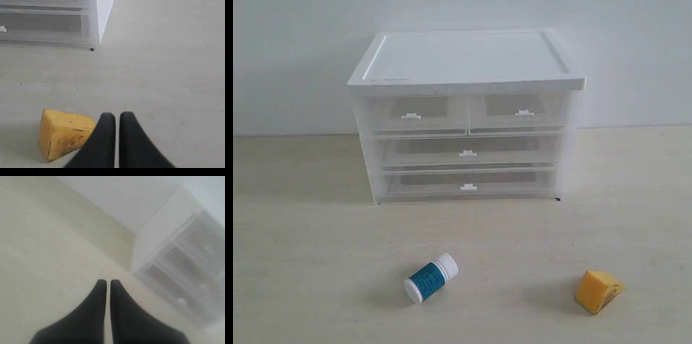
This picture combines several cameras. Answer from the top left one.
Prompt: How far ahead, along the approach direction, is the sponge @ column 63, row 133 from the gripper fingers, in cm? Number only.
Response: 13.9

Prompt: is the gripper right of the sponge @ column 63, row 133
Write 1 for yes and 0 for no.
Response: 1

